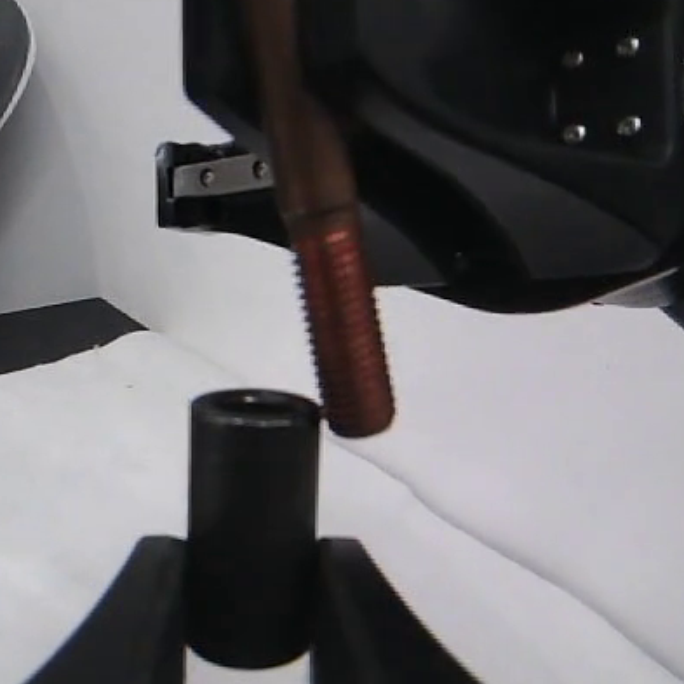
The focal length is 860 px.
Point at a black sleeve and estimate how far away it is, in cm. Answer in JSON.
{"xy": [251, 486], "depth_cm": 10.6}
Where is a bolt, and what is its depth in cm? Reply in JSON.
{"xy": [340, 329], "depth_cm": 10.3}
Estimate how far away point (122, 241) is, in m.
0.817
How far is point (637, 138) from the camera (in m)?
0.128
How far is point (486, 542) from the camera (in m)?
0.727
